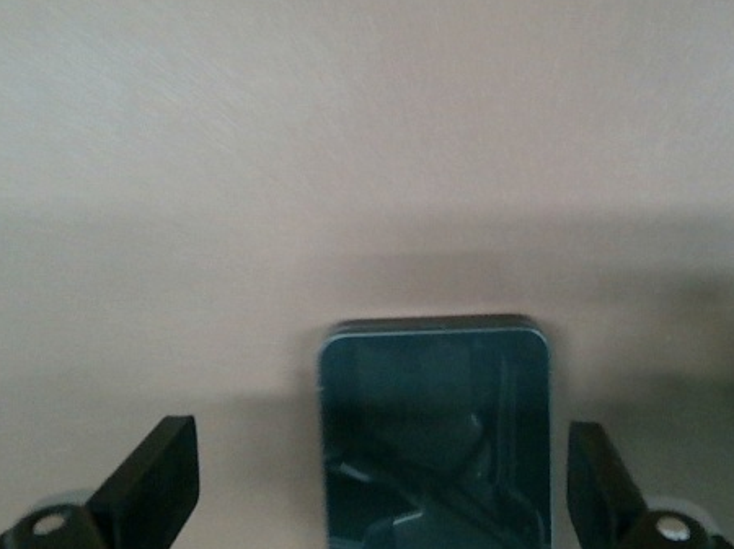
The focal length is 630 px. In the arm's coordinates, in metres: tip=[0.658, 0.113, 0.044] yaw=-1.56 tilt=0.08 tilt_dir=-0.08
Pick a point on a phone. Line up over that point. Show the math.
Phone: at (437, 445)
Going straight down, the gripper lands at: (393, 390)
Gap right in the picture ≈ 0.014 m
Gap up in the picture ≈ -0.018 m
Picture right, in the arm's axes = (cos(yaw), sin(yaw)) = (cos(-1.56), sin(-1.56)) = (0.011, -1.000)
Picture up, in the arm's axes = (-sin(yaw), cos(yaw)) = (1.000, 0.011)
Move = gap right × picture right + gap up × picture up = 0.014 × (0.011, -1.000) + (-0.018) × (1.000, 0.011) = (-0.018, -0.014) m
New position = tip + move = (0.658, 0.113) + (-0.018, -0.014) = (0.640, 0.099) m
Distance to move = √((-0.018)² + (-0.014)²) = 0.023 m
Lined up before the move (within 0.02 m)? 0.023 ≥ 0.02, so no
